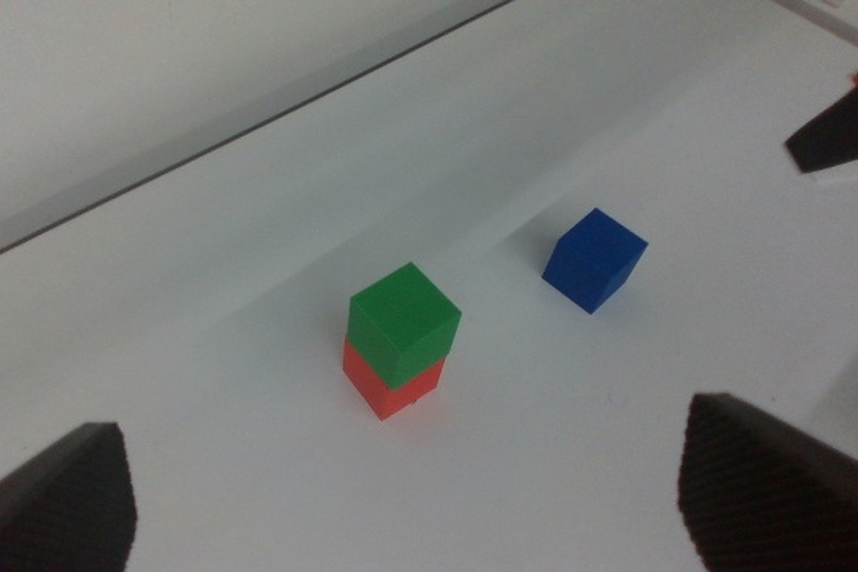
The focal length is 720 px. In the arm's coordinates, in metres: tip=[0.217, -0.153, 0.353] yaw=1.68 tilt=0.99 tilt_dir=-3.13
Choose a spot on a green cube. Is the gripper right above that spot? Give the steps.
Green cube: pixel (402, 316)
Where the gripper would land: below the image
Error right in the image ≈ 0.048 m
Error up in the image ≈ 0.194 m
Image right, in the arm's axes = (cos(yaw), sin(yaw)) = (cos(1.68), sin(1.68)) = (-0.109, 0.994)
Image up, in the arm's axes = (-sin(yaw), cos(yaw)) = (-0.994, -0.109)
Move = error right · image right + error up · image up = 0.048 · (-0.109, 0.994) + 0.194 · (-0.994, -0.109) = (-0.198, 0.027) m
Target = tip + move = (0.217, -0.153) + (-0.198, 0.027) = (0.019, -0.126) m
Length of the move = √((-0.198)² + 0.027²) = 0.200 m
Lined up (within 0.02 m)? 0.200 ≥ 0.02, so no
